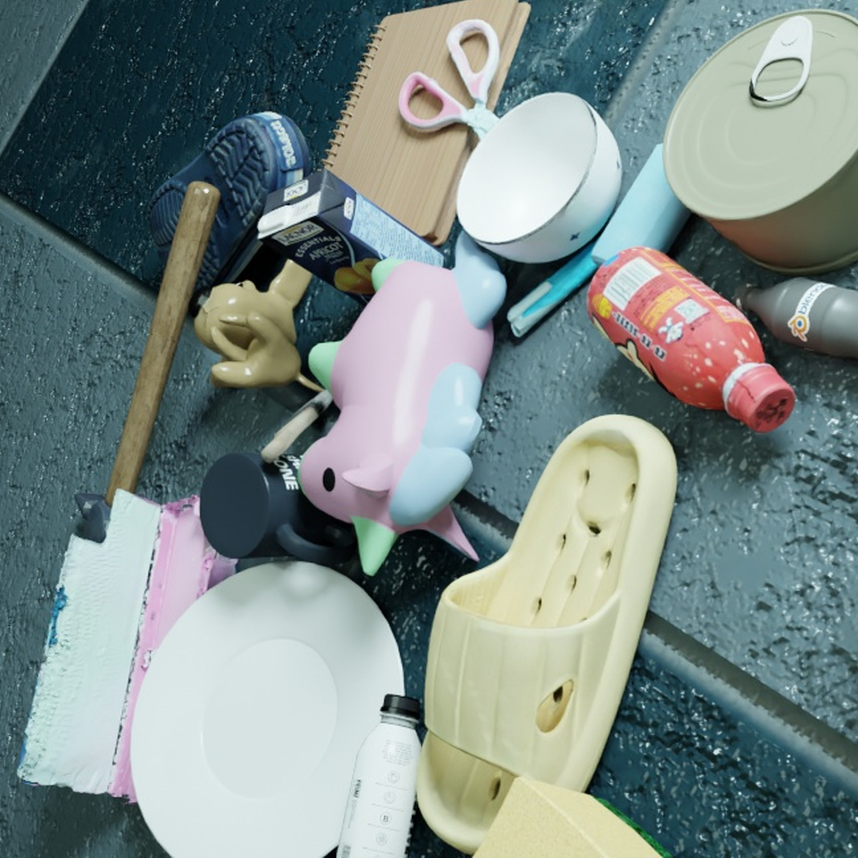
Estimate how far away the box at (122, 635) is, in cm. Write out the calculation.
Opposite edges: (166, 504), (92, 794)
Actual span ≈ 21.8 cm
Apparent span = sqrt((166 - 92)^2 + (794 - 504)^2) = 299 px
Focal length ≈ 1210 px
Distance from the camera = focal length * actual span / apparent span = 1210 * 21.8 / 299 = 88.2 cm
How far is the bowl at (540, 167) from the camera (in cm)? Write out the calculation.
Opposite edges: (541, 94), (541, 264)
Actual span ≈ 11.2 cm
Apparent span = 264 - 94 = 170 px
Distance from the camera = focal length * actual span / apparent span = 1210 * 11.2 / 170 = 79.7 cm
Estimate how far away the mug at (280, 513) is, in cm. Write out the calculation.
Opposite edges: (203, 532), (354, 533)
Actual span ≈ 10.3 cm
Apparent span = sqrt((354 - 203)^2 + (533 - 532)^2) = 151 px
Distance from the camera = focal length * actual span / apparent span = 1210 * 10.3 / 151 = 82.5 cm
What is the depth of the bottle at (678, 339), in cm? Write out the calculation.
Opposite edges: (598, 268), (787, 419)
Actual span ≈ 13.4 cm
Apparent span = sqrt((787 - 598)^2 + (419 - 268)^2) = 242 px
Distance from the camera = focal length * actual span / apparent span = 1210 * 13.4 / 242 = 67.0 cm
